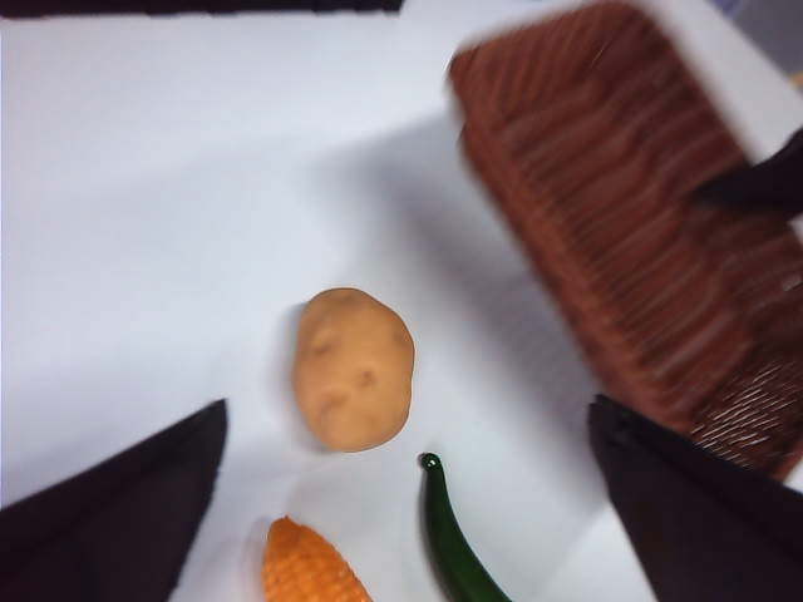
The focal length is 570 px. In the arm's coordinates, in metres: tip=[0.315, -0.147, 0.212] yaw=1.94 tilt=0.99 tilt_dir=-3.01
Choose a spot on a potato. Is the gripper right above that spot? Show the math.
Potato: pixel (353, 366)
Going straight down, the gripper lands at: (293, 546)
Gap right in the image: about 0.015 m
Gap up in the image: about 0.078 m
Image right, in the arm's axes = (cos(yaw), sin(yaw)) = (cos(1.94), sin(1.94)) = (-0.361, 0.933)
Image up, in the arm's axes = (-sin(yaw), cos(yaw)) = (-0.933, -0.361)
Move = gap right * image right + gap up * image up = 0.015 * (-0.361, 0.933) + 0.078 * (-0.933, -0.361) = (-0.078, -0.014) m
Goal = tip + move = (0.315, -0.147) + (-0.078, -0.014) = (0.237, -0.161) m
Distance to move = sqrt((-0.078)^2 + (-0.014)^2) = 0.079 m
Lined up (within 0.02 m)? 0.079 >= 0.02, so no
